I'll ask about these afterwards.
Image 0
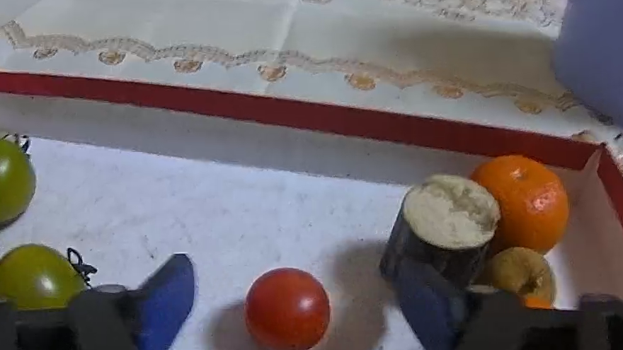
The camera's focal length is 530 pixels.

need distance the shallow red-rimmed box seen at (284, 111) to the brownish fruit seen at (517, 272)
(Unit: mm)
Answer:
115 millimetres
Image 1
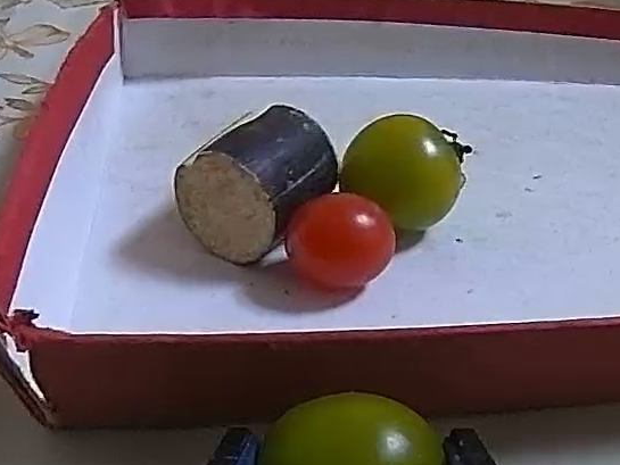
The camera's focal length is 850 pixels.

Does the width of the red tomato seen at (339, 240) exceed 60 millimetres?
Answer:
nope
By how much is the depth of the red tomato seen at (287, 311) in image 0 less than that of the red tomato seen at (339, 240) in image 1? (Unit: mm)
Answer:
65 millimetres
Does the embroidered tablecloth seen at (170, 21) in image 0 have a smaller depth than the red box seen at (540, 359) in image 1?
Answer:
nope
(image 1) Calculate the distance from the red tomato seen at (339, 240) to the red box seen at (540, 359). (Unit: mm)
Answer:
62 millimetres
